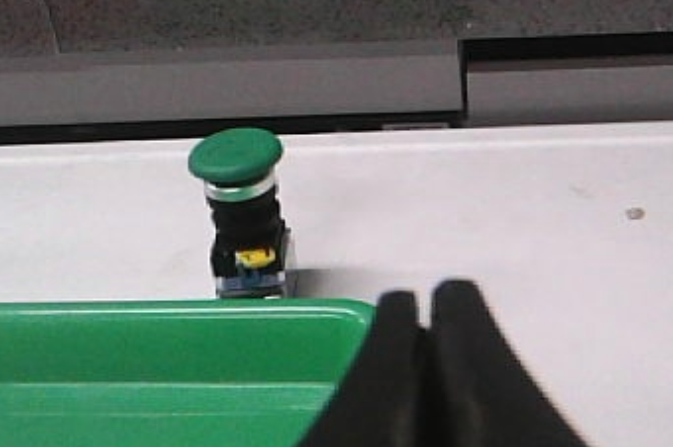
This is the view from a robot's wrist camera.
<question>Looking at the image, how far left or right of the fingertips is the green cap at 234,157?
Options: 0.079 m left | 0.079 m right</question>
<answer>0.079 m left</answer>
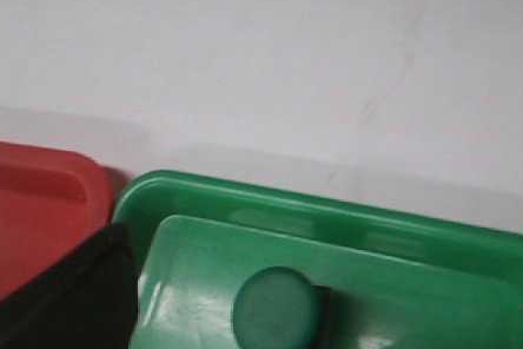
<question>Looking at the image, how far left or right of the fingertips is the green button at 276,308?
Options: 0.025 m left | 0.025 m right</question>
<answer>0.025 m left</answer>
